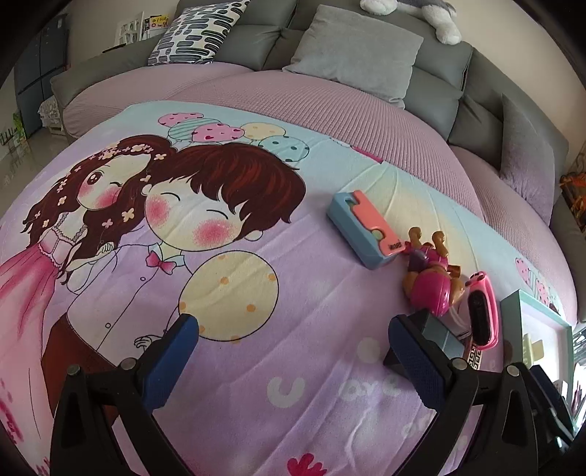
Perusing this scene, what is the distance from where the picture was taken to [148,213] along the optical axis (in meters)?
0.16

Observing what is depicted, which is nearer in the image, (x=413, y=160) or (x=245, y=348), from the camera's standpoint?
(x=245, y=348)

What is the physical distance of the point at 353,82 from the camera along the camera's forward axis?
1.718 ft

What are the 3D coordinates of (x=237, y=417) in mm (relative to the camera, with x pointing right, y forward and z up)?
(-30, 96, -90)

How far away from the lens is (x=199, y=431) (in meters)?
0.09

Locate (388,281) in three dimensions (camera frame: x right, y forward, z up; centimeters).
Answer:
(7.5, 16.4, -2.3)

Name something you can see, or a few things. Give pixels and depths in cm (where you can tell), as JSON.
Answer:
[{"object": "pink watch", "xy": [481, 316]}, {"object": "pink puppy toy", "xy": [430, 282], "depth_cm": 13.2}]

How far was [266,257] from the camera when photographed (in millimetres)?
156

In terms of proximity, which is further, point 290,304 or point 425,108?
point 425,108

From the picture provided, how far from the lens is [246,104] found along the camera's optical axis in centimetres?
34.3

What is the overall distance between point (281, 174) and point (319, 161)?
5.6 centimetres

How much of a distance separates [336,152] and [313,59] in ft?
1.75

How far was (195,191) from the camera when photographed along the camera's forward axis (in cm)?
17.4

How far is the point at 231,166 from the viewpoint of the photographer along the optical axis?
0.20 m

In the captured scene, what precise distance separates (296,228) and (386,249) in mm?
71

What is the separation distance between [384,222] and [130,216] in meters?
0.21

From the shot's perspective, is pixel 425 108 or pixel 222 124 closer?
pixel 222 124

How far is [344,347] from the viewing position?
0.13 metres
